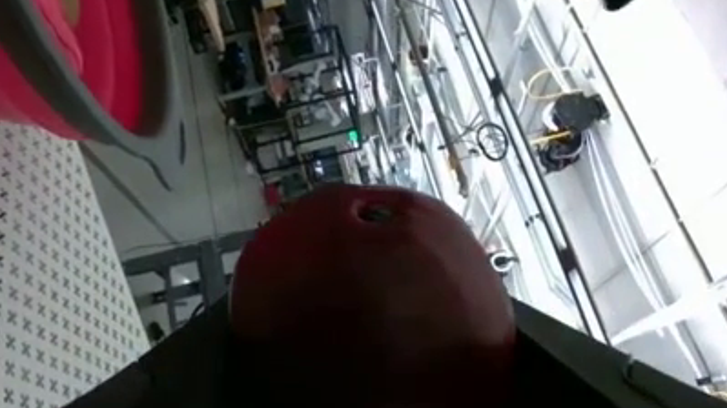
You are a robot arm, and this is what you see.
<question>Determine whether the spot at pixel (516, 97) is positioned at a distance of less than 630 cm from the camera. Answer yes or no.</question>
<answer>Yes</answer>
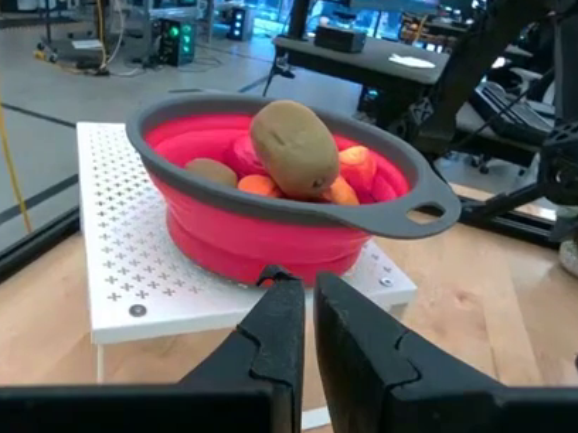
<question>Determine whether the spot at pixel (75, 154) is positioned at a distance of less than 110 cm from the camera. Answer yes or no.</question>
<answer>No</answer>
